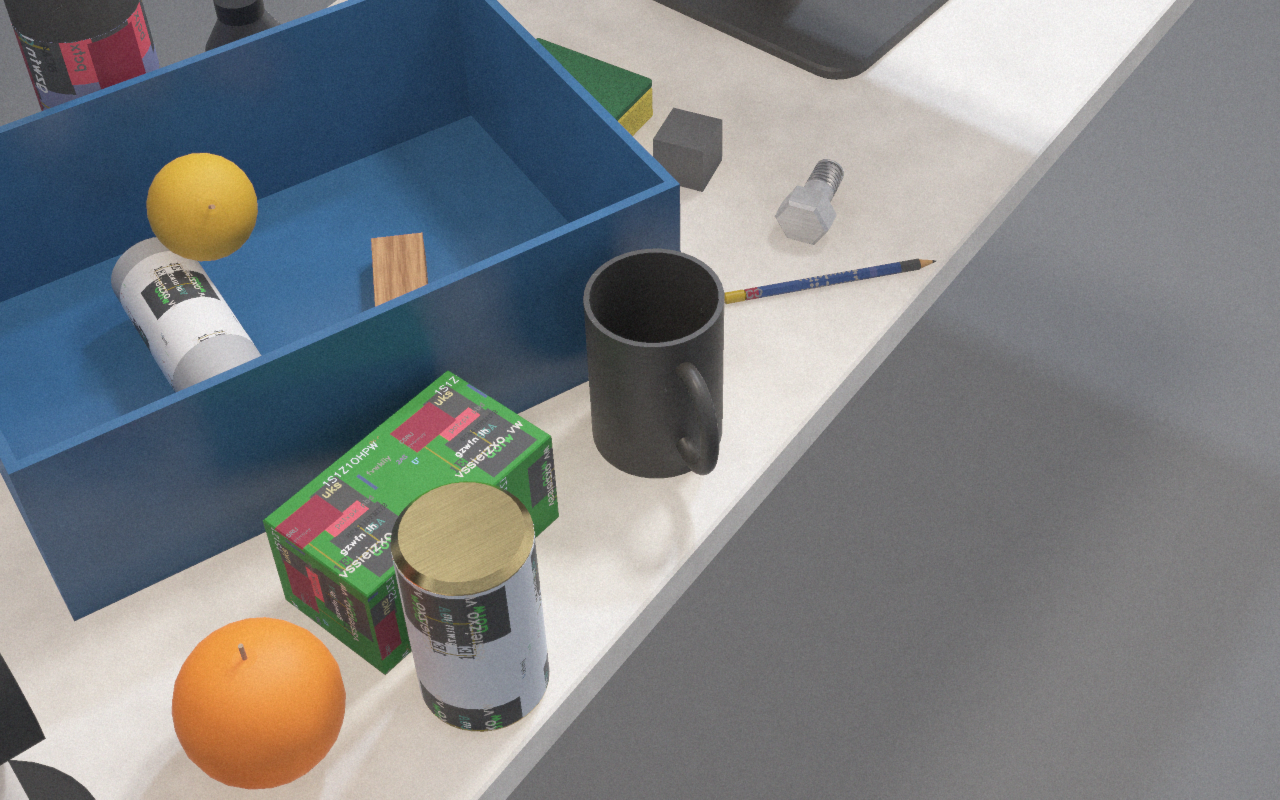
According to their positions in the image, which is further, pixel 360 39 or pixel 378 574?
pixel 360 39

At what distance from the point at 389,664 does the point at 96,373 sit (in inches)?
11.30

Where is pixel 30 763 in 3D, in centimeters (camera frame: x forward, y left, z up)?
(83.4, 28.7, -17.1)

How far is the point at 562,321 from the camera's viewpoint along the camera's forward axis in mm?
991

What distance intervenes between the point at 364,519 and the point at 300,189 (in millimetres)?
346

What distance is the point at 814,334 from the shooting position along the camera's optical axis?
1058 mm

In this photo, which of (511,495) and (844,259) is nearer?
(511,495)

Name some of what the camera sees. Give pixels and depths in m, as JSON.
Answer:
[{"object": "mug", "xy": [656, 377], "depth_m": 0.925}, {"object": "bolt", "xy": [811, 204], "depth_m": 1.090}]

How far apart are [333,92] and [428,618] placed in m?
0.445

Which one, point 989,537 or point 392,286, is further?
point 989,537

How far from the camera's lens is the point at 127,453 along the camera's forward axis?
87.4 cm

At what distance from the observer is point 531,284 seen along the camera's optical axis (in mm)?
957

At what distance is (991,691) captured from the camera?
182.5 cm

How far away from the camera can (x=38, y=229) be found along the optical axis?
107.2 cm

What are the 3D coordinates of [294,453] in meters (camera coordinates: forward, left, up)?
(0.940, 0.184, -0.028)

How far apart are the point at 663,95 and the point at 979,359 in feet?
3.344

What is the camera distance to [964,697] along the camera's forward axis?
1.821 metres

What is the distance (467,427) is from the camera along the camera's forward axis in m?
0.923
